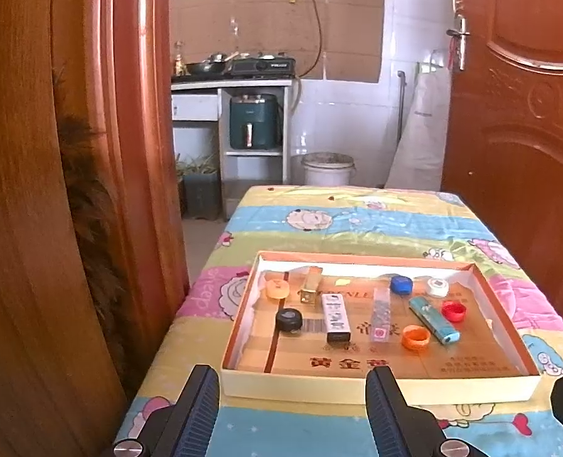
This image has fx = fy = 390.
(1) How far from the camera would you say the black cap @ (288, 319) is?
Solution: 41.2 centimetres.
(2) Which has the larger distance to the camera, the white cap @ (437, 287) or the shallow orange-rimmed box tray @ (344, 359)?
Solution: The white cap.
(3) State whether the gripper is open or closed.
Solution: Open
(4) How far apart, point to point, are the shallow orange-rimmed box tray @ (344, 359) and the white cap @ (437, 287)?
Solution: 18.5 centimetres.
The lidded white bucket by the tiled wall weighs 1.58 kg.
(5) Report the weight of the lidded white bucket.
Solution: The lidded white bucket weighs 1.58 kg.
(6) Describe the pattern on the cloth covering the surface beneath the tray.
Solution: Colourful stripes with cartoon animals
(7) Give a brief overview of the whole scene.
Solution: A shallow box holding small bottle caps, lighters or similar slim items sits on a brightly patterned cloth. Behind it, through an open doorway, is a kitchen area with a stove on a counter, a dark green appliance on a shelf and a white bucket by a tiled wall.
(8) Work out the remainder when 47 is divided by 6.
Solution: The remainder is 5.
